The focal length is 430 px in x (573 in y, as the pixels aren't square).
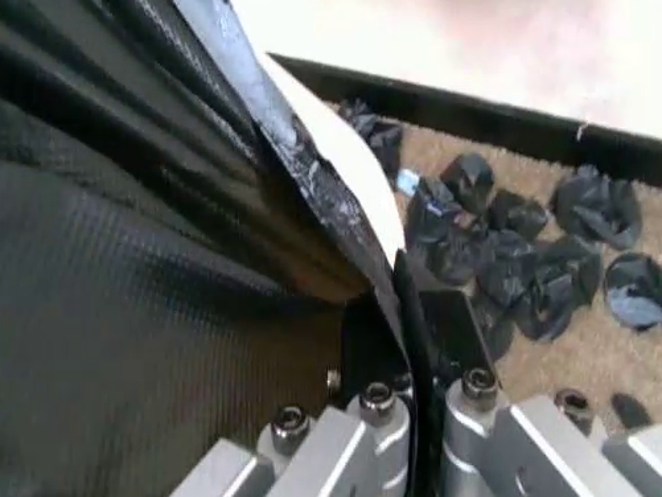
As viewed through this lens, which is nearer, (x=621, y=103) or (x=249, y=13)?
(x=621, y=103)

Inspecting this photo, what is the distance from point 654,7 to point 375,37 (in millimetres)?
288

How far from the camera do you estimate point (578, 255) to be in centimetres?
45.8

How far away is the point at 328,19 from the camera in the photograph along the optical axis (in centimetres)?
55.5

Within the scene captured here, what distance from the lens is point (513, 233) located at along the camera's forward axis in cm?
48.7

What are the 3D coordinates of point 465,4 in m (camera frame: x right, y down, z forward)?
(0.140, -0.190, 0.447)

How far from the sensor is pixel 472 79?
503 millimetres

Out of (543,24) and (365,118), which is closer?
(543,24)

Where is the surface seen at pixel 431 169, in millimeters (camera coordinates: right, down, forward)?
(131, -77, 560)

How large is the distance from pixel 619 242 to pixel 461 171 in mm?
187

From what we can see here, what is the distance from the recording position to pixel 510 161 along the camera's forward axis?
53.1 cm

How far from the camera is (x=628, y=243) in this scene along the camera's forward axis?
0.449m

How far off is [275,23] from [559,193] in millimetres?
406

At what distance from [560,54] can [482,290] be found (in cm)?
19.7

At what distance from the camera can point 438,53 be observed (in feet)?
1.651

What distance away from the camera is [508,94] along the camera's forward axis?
1.606 ft

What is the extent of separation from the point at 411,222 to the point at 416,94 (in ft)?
0.422

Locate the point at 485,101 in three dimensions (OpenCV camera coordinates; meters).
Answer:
(0.186, -0.133, 0.513)

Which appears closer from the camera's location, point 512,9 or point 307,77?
point 512,9

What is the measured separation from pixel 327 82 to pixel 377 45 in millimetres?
107

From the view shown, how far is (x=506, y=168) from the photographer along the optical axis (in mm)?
528
